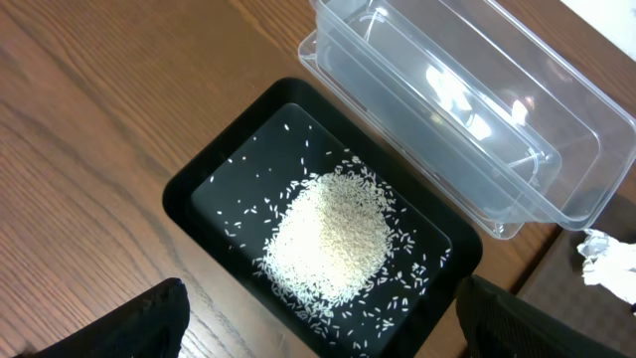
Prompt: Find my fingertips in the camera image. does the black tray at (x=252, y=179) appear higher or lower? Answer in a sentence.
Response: The black tray at (x=252, y=179) is higher in the camera image.

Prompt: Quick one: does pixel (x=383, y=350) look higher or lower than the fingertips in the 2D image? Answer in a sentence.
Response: In the 2D image, pixel (x=383, y=350) appears lower than the fingertips.

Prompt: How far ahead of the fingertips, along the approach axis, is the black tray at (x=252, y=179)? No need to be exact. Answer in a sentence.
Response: Looking down the gripper's axis, the fingertips are behind the black tray at (x=252, y=179) by 24 centimeters.

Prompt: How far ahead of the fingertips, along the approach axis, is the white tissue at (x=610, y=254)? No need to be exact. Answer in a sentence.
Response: Looking down the gripper's axis, the fingertips are behind the white tissue at (x=610, y=254) by 20 centimeters.

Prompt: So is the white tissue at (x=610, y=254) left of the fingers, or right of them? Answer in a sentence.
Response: The white tissue at (x=610, y=254) is positioned to the gripper's right.

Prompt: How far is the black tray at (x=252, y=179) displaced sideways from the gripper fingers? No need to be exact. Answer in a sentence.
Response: I need to move sideways to line up with the black tray at (x=252, y=179), and the move is 7 centimeters to the left.

